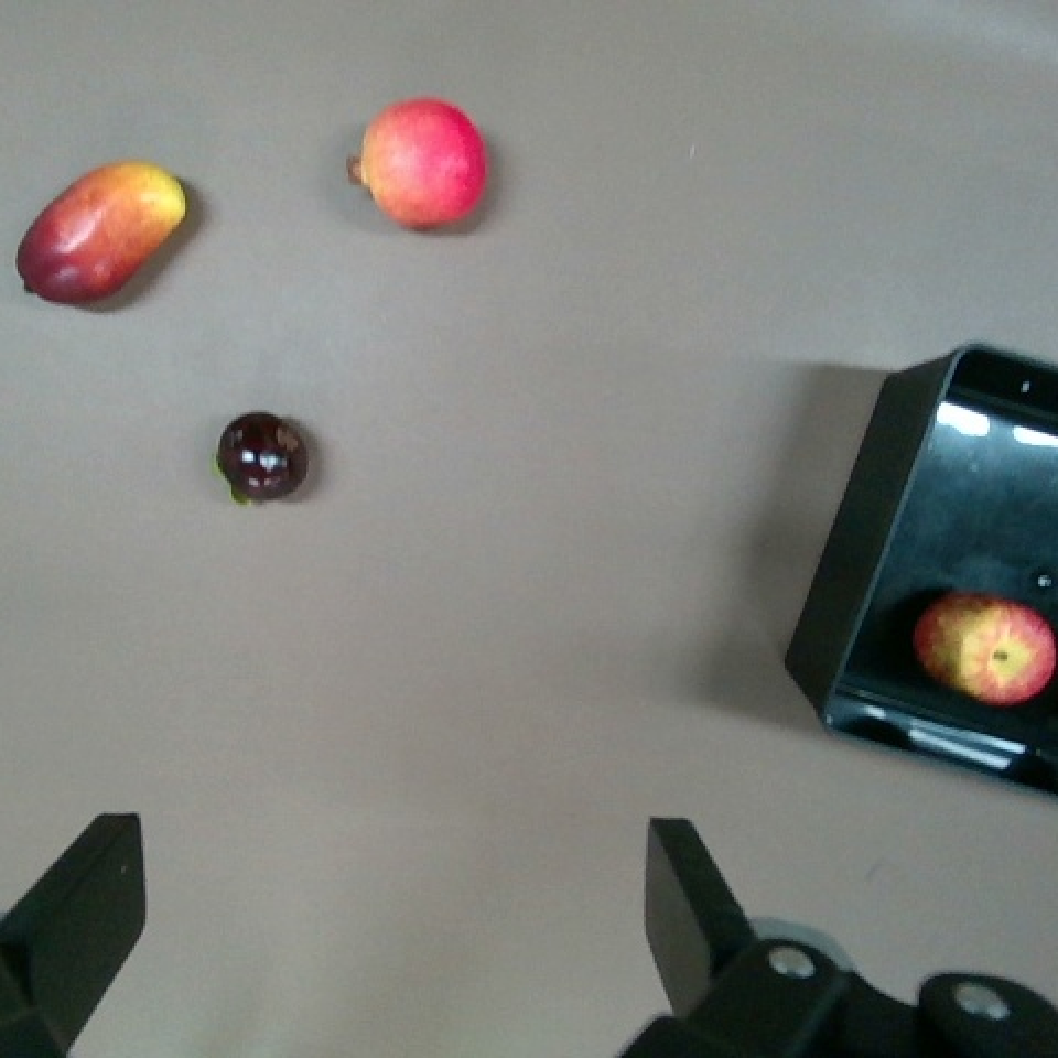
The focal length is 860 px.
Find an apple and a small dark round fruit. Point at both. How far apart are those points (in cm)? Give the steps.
Apple: pixel (981, 644), depth ≈ 53.0 cm
Small dark round fruit: pixel (261, 457), depth ≈ 55.7 cm
Offset in the image plane ≈ 47.1 cm
Depth offset = 55.7 - 53.0 = 2.7 cm
Straight-line distance = sqrt(offset in the image plane^2 + depth offset^2) = sqrt(47.1^2 + 2.7^2) = 47.2 cm
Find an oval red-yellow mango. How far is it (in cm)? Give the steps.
Position in the image: (91, 241)
Edge pixels: (35, 295), (163, 167)
Apparent span = sqrt((163 - 35)^2 + (295 - 167)^2) = 181 px
True span ≈ 11.9 cm
Depth = focal length * true span / apparent span = 860 * 11.9 / 181 = 56.5 cm
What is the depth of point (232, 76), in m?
0.574
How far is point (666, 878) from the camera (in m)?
0.135
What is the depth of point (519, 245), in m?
0.578
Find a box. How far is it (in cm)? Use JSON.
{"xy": [997, 483], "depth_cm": 57.9}
